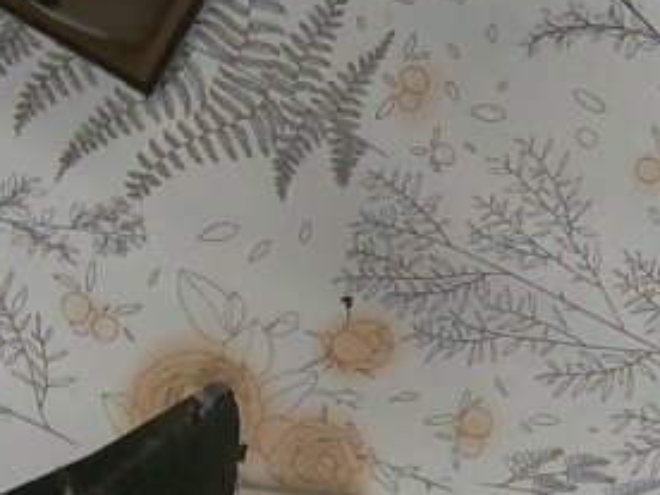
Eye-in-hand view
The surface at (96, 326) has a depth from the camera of 0.302 m.
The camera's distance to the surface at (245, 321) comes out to 0.299 m.
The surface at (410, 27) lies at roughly 0.289 m from the camera.
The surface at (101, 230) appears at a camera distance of 0.300 m.
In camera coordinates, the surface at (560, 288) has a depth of 0.291 m.
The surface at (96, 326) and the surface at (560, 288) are 0.145 m apart.
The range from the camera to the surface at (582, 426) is 0.294 m.
